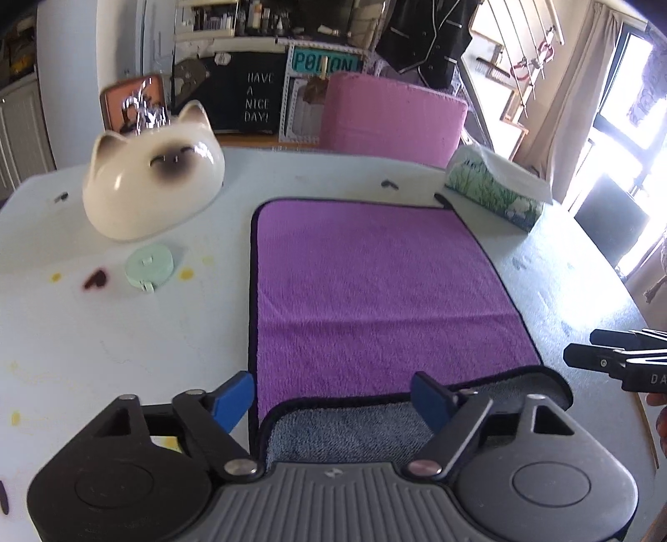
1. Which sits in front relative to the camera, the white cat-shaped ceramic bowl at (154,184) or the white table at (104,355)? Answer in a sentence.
The white table is nearer the lens.
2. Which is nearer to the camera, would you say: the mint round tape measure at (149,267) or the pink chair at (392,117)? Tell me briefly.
the mint round tape measure
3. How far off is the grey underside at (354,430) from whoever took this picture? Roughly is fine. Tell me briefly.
20 cm, roughly.
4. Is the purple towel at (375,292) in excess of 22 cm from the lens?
Yes.
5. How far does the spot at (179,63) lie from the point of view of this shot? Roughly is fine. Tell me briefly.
Somewhere near 110 cm.
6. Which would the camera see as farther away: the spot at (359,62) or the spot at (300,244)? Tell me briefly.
The spot at (359,62).
